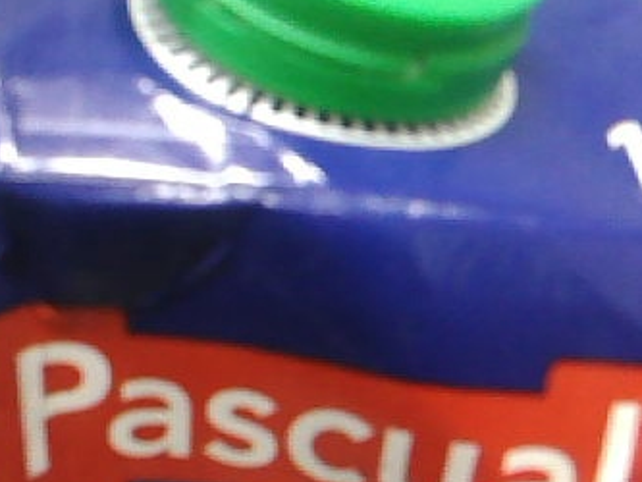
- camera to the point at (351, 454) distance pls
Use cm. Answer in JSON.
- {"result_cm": 6.5}
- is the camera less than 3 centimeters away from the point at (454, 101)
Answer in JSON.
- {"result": false}
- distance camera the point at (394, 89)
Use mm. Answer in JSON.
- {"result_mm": 61}
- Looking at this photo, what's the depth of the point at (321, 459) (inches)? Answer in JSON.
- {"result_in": 2.6}
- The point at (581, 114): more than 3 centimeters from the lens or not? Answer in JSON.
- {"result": true}
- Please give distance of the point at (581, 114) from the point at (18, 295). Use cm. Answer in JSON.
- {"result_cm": 3.9}
